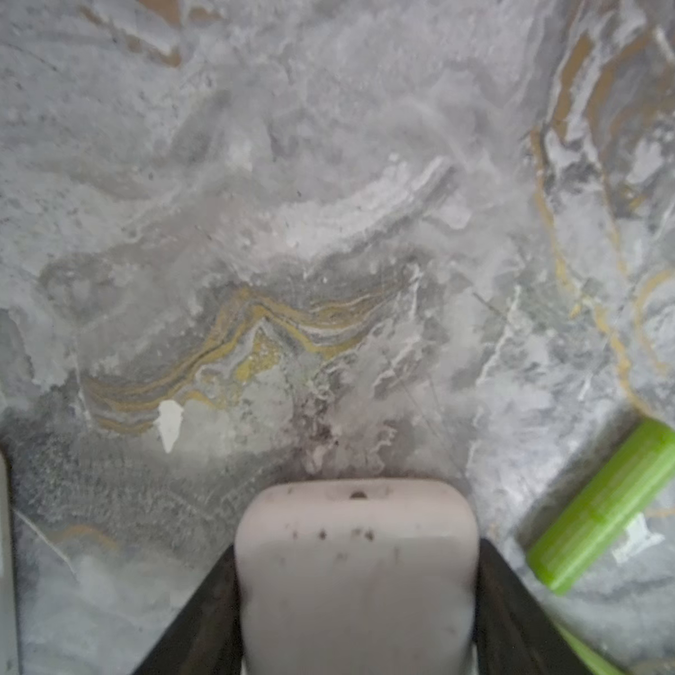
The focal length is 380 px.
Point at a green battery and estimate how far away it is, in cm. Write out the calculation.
Position in the image: (609, 505)
Opposite edges: (541, 582), (674, 430)
Apparent span = sqrt((674 - 541)^2 + (582 - 430)^2) = 202 px
Real span: about 4.3 cm
Depth = focal length * real span / apparent span = 380 * 4.3 / 202 = 8.1 cm
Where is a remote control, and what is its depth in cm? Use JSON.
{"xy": [358, 572], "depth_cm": 7.8}
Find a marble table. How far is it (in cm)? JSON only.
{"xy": [296, 204], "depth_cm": 8.6}
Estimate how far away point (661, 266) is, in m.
0.083
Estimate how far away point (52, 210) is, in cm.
8.9
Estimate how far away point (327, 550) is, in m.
0.078
